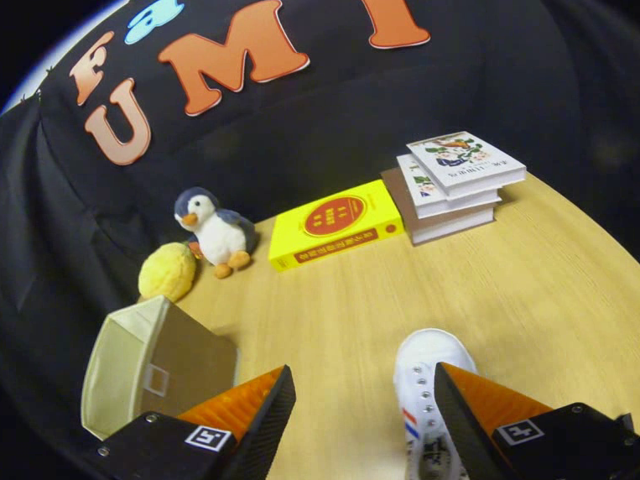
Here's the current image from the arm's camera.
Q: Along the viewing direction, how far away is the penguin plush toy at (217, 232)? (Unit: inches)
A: Around 22.6 inches.
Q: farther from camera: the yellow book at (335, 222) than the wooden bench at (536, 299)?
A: Yes.
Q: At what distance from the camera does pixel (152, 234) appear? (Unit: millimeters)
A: 972 millimeters.
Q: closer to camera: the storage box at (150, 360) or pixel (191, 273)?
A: The storage box at (150, 360) is nearer the lens.
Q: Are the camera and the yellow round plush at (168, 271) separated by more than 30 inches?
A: No.
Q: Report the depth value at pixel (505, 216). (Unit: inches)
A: Maybe 15.8 inches.
